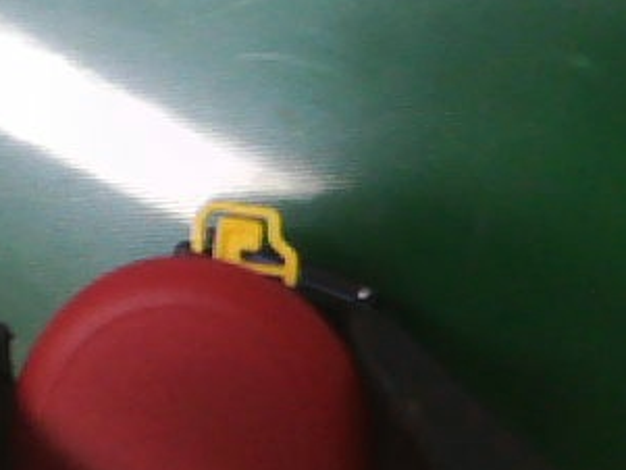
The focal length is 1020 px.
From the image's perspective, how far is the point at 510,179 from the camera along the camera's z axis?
0.617 ft

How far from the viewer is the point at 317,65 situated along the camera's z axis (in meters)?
0.187

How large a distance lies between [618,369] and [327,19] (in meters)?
0.078

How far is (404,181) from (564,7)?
0.137ft

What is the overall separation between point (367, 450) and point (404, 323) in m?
0.086

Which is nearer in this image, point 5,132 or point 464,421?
point 464,421

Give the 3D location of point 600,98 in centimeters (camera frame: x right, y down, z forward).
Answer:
(5.0, -2.4, 18.8)

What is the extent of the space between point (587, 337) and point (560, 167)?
3.0 cm

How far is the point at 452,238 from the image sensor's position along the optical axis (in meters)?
0.188

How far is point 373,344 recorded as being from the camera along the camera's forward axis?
10.7 cm

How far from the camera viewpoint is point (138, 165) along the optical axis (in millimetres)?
188

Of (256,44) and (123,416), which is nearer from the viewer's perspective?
(123,416)

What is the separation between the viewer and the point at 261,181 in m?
0.188

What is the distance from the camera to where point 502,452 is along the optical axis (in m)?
0.089

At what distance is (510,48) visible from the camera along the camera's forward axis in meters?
0.187

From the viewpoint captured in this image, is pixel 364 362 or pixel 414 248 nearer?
pixel 364 362

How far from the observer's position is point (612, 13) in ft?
0.614

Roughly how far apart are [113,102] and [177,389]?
99 mm

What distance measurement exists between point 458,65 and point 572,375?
0.057m

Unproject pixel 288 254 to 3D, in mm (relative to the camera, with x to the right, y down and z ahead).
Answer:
(-4, 3, 177)

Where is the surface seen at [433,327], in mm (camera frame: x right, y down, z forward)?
(21, 16, 188)
